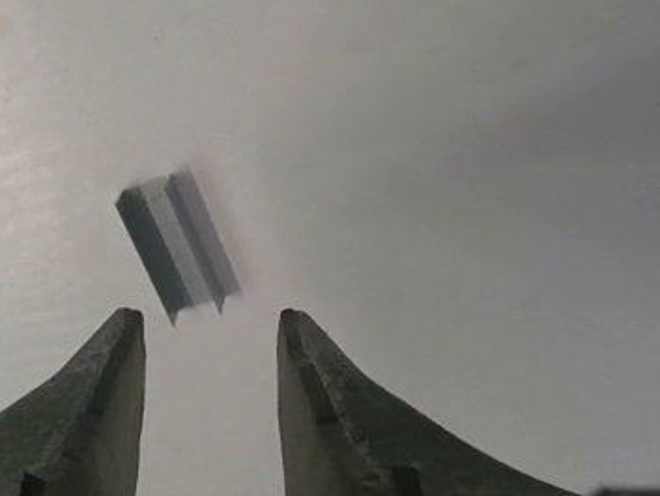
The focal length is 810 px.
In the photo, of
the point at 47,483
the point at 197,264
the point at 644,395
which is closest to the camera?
the point at 47,483

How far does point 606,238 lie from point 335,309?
0.204ft

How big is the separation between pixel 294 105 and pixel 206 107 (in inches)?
0.74

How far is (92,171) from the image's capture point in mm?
177

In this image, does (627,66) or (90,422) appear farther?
(627,66)

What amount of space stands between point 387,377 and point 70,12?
11.4cm

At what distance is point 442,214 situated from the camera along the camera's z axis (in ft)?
0.601

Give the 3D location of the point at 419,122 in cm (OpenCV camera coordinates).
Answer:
(1.8, -2.6, 17.3)

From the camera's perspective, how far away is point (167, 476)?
0.220 metres

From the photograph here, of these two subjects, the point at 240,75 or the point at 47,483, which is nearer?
the point at 47,483

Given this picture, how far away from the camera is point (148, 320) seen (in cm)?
19.6

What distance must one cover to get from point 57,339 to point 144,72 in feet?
0.247

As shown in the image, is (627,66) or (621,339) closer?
(627,66)

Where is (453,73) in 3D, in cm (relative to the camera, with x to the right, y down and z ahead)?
(2.4, -3.6, 16.9)

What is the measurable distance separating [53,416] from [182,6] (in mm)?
99

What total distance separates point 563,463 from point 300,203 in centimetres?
10.0

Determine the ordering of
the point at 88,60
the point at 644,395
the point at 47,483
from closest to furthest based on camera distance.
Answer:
the point at 47,483 < the point at 88,60 < the point at 644,395

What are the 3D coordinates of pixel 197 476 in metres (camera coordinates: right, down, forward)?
(-0.037, 0.063, 0.220)

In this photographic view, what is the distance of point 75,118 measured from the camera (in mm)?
171

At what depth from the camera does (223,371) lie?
0.667 feet

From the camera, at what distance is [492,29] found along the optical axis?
0.164 metres

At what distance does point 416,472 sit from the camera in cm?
7.9

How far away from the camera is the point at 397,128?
174mm
